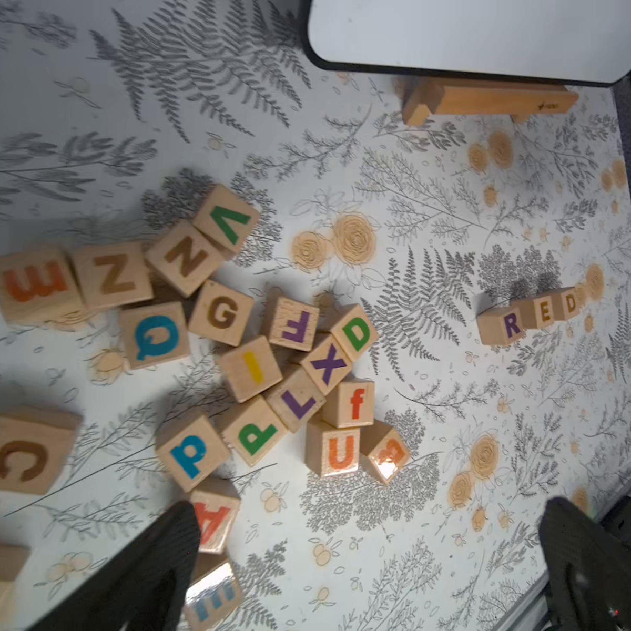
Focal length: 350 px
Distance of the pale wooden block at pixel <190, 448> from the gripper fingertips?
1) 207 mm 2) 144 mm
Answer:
2
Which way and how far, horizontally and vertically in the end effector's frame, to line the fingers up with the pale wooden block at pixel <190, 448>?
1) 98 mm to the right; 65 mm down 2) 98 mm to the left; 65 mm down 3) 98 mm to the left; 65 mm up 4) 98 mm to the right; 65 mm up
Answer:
2
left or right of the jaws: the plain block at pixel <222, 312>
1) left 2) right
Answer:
1
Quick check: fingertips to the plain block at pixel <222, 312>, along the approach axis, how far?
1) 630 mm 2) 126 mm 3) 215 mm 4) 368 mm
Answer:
2
